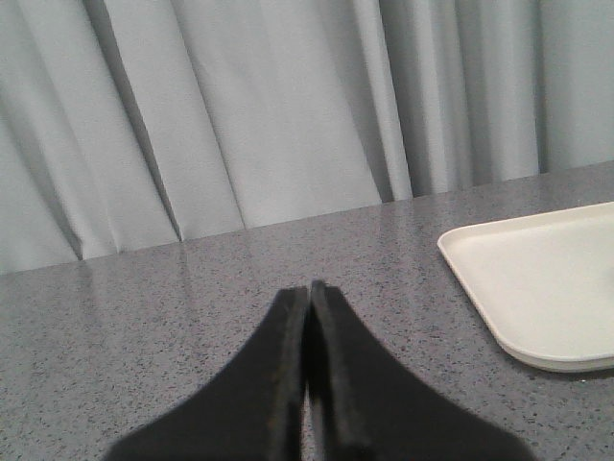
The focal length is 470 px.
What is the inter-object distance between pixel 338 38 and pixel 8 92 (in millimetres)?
423

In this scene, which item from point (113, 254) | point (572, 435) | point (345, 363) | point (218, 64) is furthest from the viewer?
point (113, 254)

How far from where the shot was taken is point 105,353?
1.240ft

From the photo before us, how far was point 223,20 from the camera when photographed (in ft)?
1.94

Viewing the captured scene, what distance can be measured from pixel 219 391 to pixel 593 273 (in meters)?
0.35

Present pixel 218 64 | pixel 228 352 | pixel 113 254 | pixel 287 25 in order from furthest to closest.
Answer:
pixel 113 254 → pixel 218 64 → pixel 287 25 → pixel 228 352

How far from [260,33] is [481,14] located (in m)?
0.28

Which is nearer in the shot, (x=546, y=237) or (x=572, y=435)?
(x=572, y=435)

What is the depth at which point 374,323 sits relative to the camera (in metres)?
0.34

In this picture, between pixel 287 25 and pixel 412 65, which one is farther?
pixel 412 65

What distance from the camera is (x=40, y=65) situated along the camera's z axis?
586 mm

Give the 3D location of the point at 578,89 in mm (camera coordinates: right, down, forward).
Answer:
(359, -159, 631)

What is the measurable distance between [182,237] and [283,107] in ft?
0.73

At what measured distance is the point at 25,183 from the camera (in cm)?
62.1

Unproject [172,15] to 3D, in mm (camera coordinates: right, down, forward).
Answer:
(-163, -232, 569)

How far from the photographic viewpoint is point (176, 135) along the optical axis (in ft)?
1.94

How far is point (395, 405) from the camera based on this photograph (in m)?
0.07

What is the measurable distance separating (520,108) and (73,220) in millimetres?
614

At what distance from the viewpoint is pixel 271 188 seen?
64.0cm

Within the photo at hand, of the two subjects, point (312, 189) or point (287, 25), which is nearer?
point (287, 25)

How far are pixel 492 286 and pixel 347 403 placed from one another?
0.32 metres

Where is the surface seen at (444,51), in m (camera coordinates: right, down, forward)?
(0.179, -0.206, 0.619)

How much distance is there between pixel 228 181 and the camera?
2.076 ft
